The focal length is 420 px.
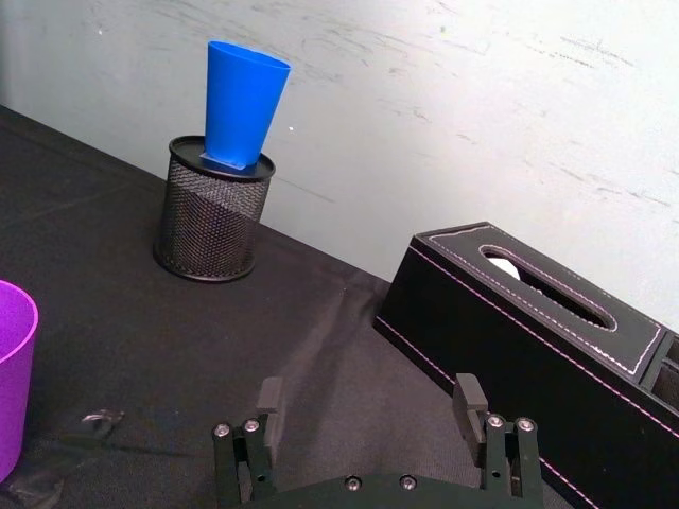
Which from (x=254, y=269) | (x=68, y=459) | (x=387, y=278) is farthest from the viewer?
(x=387, y=278)

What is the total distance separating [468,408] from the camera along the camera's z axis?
14.7 cm

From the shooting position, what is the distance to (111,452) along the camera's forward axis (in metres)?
0.210

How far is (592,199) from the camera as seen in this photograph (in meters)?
0.574

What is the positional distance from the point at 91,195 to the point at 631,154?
25.24 inches

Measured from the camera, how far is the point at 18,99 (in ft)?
2.887

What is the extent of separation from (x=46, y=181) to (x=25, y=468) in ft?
0.999

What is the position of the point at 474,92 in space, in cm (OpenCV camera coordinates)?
(18.8, -22.5, 57.6)

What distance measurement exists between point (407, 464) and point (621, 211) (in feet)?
1.642

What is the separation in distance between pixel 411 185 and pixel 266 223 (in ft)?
0.918

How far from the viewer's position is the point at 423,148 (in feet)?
2.060

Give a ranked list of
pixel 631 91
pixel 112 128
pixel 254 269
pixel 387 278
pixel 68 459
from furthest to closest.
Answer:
pixel 112 128 → pixel 387 278 → pixel 631 91 → pixel 254 269 → pixel 68 459

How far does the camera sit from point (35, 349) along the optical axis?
0.245 metres

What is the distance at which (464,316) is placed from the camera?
300 millimetres

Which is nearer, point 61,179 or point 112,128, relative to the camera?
point 61,179

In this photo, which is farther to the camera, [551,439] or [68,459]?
[551,439]

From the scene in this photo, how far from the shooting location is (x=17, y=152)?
1.424ft

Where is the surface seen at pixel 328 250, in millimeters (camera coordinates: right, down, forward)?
(-19, -8, 753)

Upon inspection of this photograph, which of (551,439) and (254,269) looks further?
(254,269)

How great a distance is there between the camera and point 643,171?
54.1 cm

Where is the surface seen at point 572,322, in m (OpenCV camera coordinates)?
(0.156, 0.045, 0.277)

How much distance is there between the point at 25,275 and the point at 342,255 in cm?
50.9

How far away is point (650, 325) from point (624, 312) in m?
0.020
